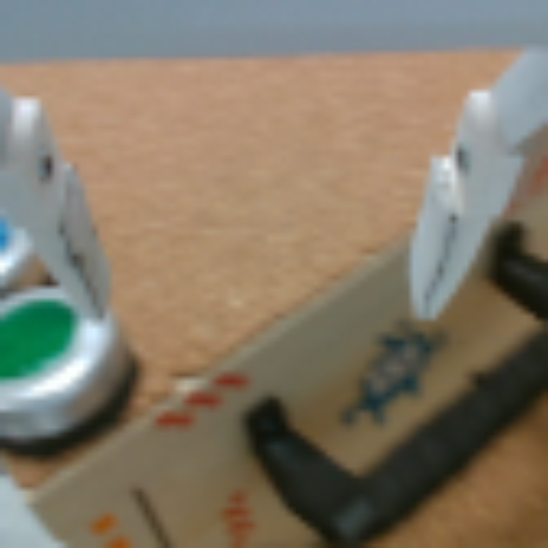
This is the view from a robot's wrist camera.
Input: Quick one: depth of point column 270, row 388 in inches? Just the number.
Output: 13.8
Input: Work out how far point column 238, row 518 is from point column 218, row 140. (in inches) Just the number.
Output: 9.2
Input: need distance point column 283, row 427 to point column 270, row 101
(in inches) Just the number.
Output: 9.2
Input: Compute the depth of point column 205, row 225 in camera coordinates. (in inches) Just the number.
Output: 15.2
Input: Estimate the camera's range to point column 283, row 427. (in inches) Just the number.
Output: 14.0
Input: Which one is deeper in the image, point column 166, row 368 or point column 218, row 140?
Output: point column 218, row 140
Input: Say whether point column 270, row 101 is located less than 40 inches from the camera that shot this.
Output: yes
